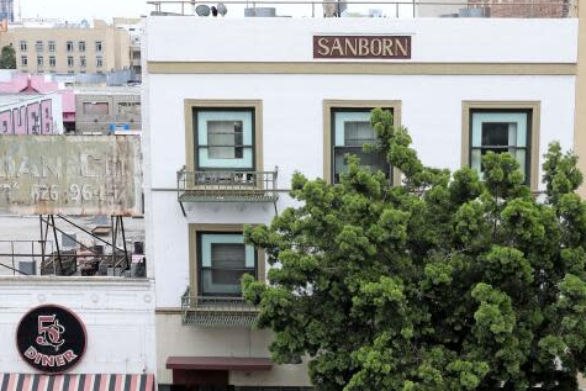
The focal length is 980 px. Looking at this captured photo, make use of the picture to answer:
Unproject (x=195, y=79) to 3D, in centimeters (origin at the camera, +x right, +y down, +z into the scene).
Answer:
(-221, -263, 2268)

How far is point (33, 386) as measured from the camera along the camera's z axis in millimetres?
23578

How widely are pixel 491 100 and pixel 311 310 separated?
6850 mm

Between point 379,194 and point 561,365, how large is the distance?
521cm

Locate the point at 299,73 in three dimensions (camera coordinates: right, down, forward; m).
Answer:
(0.15, -2.76, 22.45)

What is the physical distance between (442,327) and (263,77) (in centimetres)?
756

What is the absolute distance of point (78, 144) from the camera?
23.4 m

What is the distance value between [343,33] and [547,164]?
6.05 meters

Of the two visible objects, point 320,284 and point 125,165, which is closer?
point 320,284

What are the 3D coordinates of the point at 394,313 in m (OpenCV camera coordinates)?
(1.85, 2.16, 17.73)

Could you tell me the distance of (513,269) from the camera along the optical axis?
17.3m

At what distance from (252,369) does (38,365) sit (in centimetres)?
514

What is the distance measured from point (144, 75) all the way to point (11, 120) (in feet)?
155

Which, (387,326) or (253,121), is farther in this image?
(253,121)

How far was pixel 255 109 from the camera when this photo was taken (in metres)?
22.7

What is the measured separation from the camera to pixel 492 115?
22393 mm

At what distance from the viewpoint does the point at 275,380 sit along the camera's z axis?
2345 cm

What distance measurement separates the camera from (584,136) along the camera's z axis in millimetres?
22185

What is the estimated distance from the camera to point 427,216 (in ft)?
60.7

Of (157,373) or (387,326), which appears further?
(157,373)

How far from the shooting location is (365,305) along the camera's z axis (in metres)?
17.8
